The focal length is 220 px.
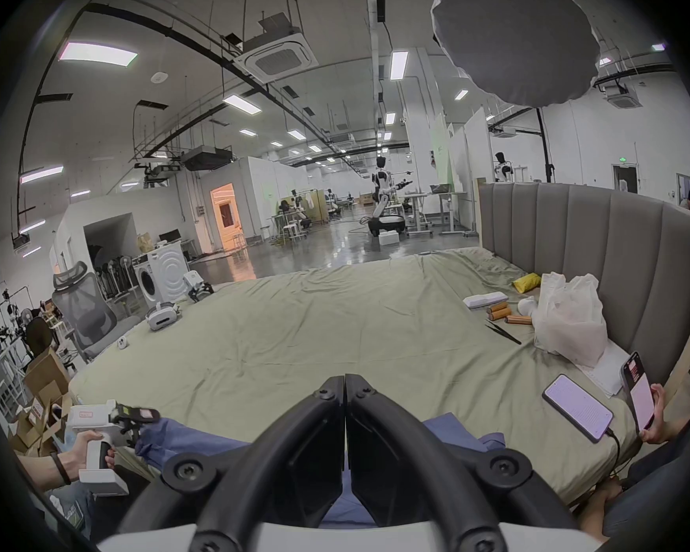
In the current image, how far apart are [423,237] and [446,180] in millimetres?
1116

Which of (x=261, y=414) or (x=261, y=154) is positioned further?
(x=261, y=154)

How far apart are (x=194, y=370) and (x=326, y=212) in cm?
689.3

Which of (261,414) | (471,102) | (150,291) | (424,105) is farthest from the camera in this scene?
(471,102)

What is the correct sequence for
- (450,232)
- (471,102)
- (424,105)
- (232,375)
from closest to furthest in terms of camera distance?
(232,375)
(450,232)
(424,105)
(471,102)

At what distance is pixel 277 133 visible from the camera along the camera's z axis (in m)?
6.60

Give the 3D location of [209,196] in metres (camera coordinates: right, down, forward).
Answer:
(-4.776, -2.836, 6.666)

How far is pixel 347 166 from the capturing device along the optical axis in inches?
268.93

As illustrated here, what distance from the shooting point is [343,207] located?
703.8cm

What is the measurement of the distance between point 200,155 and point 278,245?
3.86 m

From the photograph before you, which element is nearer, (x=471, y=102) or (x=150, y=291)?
(x=150, y=291)

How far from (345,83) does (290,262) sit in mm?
6130

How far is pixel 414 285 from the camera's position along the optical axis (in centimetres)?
82.6

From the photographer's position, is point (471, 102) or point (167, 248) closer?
point (167, 248)

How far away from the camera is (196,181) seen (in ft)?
20.97

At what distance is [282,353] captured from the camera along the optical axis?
578mm

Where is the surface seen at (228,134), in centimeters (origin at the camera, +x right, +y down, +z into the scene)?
(-397.9, -485.2, 602.0)

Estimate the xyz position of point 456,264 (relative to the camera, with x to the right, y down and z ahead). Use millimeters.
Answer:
(502, -55, 929)

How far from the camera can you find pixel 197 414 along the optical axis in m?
0.37

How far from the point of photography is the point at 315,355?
21.64 inches

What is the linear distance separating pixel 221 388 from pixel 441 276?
85.5 cm

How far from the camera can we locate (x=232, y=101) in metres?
3.23

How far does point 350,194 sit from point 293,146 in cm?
277.5
